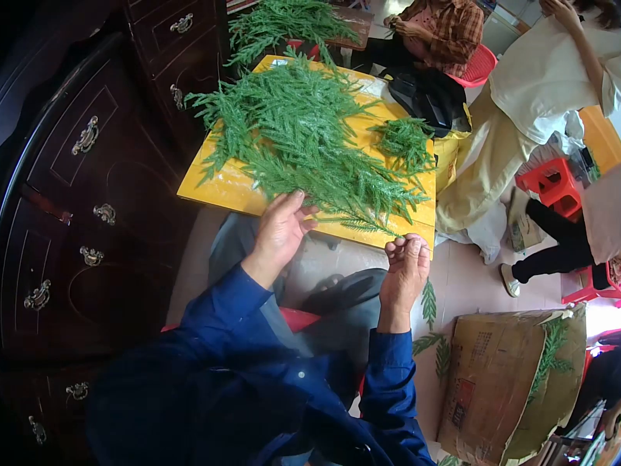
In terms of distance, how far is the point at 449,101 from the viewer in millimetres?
582

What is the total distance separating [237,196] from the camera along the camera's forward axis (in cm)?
48.8

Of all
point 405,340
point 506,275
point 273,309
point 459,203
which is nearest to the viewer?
point 405,340

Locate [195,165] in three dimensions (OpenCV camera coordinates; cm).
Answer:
(-27.5, -15.8, 50.8)

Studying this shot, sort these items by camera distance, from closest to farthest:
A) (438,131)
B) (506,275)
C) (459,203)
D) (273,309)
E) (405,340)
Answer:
(405,340) → (273,309) → (438,131) → (459,203) → (506,275)

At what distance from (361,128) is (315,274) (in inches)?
23.84

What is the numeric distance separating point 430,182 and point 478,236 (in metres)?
0.705

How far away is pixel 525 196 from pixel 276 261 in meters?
1.352

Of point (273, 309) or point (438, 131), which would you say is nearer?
point (273, 309)

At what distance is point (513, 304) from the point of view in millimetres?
1026

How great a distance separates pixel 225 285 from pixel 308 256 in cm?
64.8

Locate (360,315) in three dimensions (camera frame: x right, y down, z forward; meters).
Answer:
(0.102, 0.173, 0.471)

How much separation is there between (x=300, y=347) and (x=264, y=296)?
0.524 ft

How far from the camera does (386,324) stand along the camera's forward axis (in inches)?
14.14

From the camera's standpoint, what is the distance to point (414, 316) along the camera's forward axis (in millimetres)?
958

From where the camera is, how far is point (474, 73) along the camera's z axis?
2.642 feet

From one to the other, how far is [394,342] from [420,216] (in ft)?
0.992

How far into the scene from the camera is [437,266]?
101.9cm

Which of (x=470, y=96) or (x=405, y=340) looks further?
(x=470, y=96)

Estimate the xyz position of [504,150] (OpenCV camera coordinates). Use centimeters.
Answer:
(64.4, -28.2, 57.0)

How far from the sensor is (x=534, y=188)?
1.172 meters

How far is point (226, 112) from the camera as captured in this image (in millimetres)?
504
